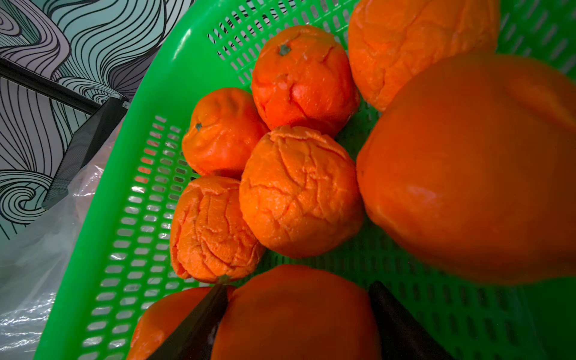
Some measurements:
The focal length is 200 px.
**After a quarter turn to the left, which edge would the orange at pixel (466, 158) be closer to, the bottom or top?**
Top.

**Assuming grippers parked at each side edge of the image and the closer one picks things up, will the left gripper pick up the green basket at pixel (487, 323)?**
No.

